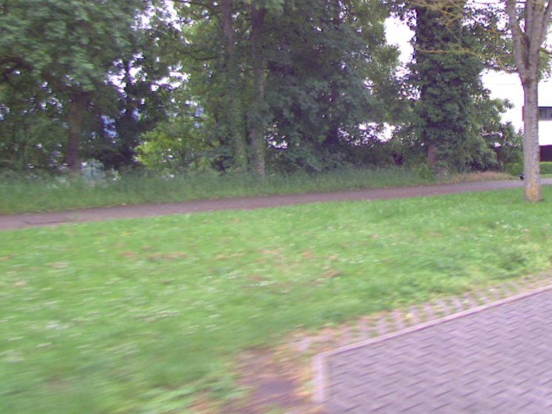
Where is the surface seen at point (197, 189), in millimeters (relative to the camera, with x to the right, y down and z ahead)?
(-1986, -438, 16912)

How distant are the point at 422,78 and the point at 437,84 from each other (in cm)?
72

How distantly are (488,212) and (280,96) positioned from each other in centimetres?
1017

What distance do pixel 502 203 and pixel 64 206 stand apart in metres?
9.24

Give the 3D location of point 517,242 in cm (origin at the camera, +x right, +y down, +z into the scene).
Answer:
(303, 43, 797)

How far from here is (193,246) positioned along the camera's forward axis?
26.1 feet

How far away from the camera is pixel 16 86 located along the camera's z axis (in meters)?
21.7

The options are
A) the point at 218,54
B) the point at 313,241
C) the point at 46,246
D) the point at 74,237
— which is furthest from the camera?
the point at 218,54

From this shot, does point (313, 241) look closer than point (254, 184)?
Yes

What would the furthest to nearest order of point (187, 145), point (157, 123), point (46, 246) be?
1. point (187, 145)
2. point (157, 123)
3. point (46, 246)

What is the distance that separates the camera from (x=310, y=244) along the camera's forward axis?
781 cm

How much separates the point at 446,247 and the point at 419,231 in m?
0.92

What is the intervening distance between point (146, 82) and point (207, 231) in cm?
2025

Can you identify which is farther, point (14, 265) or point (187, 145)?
point (187, 145)

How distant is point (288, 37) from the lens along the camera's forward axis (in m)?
21.8

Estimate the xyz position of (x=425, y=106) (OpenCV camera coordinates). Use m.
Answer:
(5.51, -3.55, 23.25)

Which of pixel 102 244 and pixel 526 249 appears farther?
pixel 102 244

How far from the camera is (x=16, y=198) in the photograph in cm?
1437

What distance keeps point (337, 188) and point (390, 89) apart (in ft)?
21.0

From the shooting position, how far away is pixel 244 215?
39.7 ft

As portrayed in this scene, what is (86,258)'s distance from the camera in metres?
7.31

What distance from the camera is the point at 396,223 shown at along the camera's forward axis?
9.24 meters

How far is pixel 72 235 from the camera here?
9.53 meters
